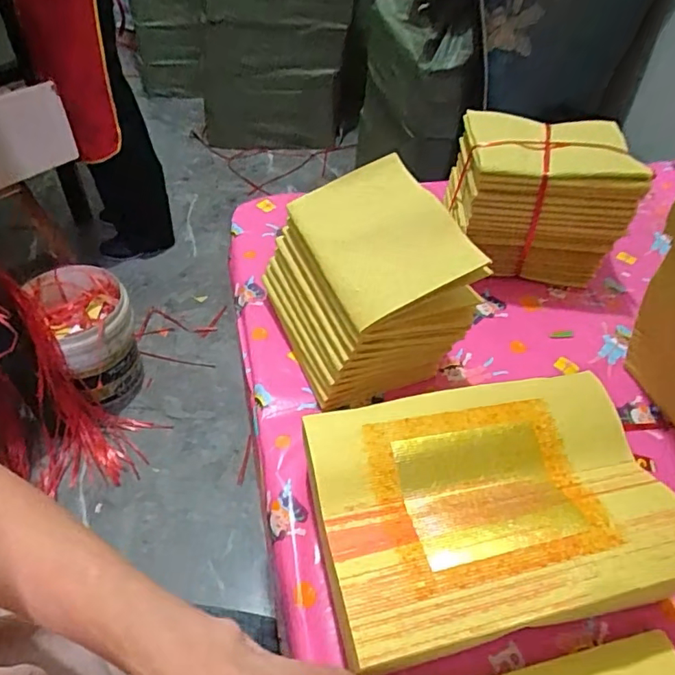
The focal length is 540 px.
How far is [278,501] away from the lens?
416 mm

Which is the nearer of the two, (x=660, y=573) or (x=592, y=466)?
(x=660, y=573)

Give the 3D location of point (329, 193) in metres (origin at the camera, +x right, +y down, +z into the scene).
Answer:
(-0.007, -0.130, 0.485)

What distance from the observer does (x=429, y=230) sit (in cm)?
44.0

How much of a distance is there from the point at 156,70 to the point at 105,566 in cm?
251.9

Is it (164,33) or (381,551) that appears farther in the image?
(164,33)

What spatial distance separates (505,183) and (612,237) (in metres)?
0.13

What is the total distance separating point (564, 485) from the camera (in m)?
0.37

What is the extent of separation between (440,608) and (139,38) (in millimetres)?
2677

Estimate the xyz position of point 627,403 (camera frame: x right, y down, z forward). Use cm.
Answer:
(26.7, 6.1, 49.6)

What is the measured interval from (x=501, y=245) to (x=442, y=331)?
0.17 meters

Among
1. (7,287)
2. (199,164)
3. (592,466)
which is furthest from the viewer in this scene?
(199,164)

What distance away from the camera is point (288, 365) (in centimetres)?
51.1

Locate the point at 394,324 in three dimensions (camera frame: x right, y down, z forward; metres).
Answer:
(0.043, -0.010, 0.411)

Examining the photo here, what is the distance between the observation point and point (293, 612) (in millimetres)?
368

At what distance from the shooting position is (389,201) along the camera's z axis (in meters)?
0.47

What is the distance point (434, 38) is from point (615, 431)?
3.763 ft

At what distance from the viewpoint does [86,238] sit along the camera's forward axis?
177.7 centimetres

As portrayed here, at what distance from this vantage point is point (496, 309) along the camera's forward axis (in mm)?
563

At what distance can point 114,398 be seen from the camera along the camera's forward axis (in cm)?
132.1

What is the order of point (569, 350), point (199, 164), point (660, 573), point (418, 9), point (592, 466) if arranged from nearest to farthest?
point (660, 573) < point (592, 466) < point (569, 350) < point (418, 9) < point (199, 164)

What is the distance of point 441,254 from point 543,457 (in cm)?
16.7

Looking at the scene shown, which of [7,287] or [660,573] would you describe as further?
[7,287]
